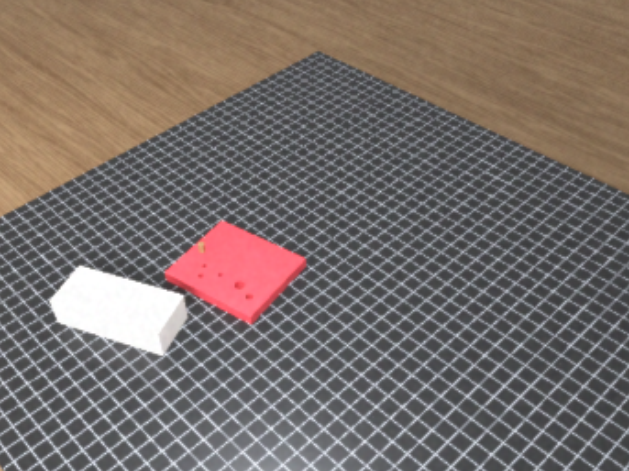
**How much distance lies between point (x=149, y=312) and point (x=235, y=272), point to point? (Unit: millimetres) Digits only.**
129

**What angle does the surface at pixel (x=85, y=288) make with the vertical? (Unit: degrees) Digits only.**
90

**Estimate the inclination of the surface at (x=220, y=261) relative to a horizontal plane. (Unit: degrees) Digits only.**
0

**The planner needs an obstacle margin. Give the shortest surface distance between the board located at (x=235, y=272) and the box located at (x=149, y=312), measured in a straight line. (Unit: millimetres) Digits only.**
33

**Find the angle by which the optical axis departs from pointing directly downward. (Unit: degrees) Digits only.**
47

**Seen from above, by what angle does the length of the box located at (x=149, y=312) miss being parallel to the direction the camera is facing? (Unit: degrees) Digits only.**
69

